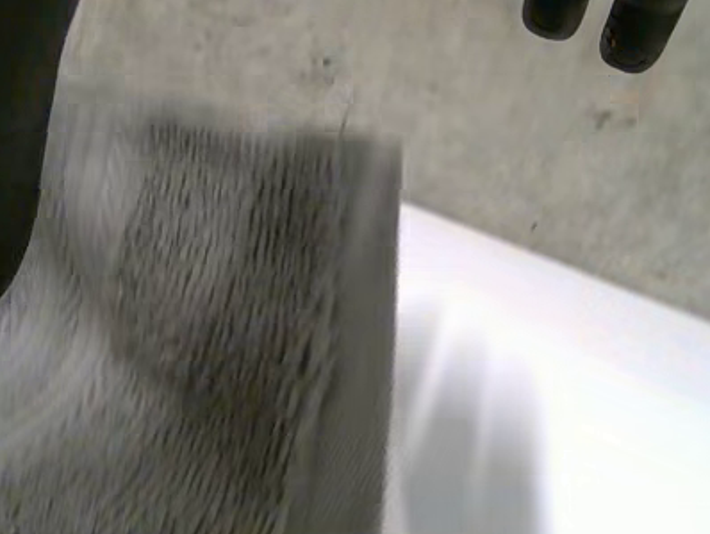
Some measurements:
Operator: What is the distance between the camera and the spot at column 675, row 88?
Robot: 463 mm
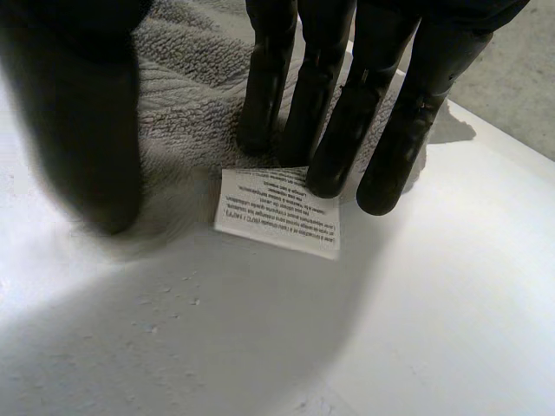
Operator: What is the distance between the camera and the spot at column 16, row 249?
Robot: 93 mm
